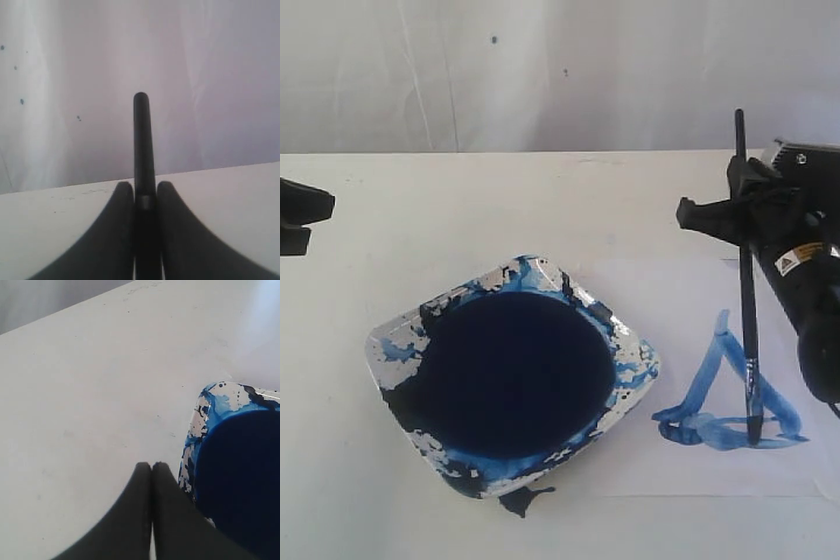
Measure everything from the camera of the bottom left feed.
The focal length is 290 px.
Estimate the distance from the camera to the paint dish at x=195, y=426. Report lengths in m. around 0.305 metres
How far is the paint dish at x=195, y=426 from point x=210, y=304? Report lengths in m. around 0.255 metres
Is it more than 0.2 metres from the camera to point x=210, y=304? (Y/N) Y
